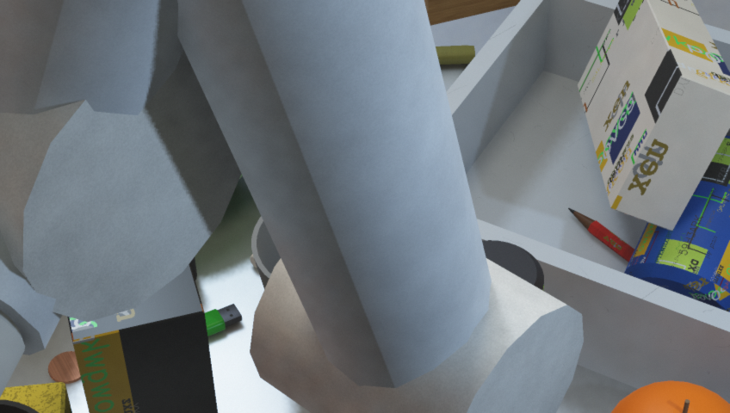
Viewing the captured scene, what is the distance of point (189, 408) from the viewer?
72.6cm

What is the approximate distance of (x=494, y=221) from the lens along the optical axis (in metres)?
0.954

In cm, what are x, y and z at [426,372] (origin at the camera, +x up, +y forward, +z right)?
(-6.5, 56.6, 2.4)

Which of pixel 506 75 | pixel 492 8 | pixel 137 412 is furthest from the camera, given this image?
pixel 492 8

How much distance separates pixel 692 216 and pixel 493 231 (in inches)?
4.52

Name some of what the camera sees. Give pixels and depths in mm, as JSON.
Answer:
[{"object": "coin", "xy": [64, 368], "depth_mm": 869}]

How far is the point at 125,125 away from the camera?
1.438ft

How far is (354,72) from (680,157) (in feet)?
1.427

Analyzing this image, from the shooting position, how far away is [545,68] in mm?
1066

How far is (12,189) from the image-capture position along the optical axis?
1.387 ft

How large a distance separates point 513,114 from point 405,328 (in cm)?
51.8

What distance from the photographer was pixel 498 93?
99.0cm

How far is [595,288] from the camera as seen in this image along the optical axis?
0.819 metres

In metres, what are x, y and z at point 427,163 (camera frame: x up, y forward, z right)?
(0.014, 0.473, 0.020)

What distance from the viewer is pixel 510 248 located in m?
0.752

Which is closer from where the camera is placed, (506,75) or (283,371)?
(283,371)

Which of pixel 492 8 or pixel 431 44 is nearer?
pixel 431 44

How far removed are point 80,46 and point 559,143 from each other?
2.123ft
